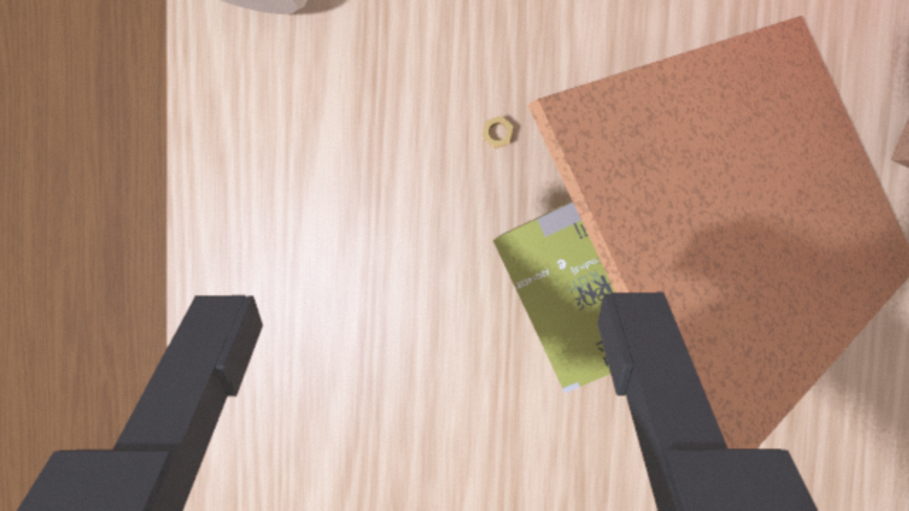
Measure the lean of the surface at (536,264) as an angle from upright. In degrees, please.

90 degrees

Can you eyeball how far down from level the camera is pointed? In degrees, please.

81 degrees

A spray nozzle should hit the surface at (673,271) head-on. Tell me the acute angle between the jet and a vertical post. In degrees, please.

41 degrees

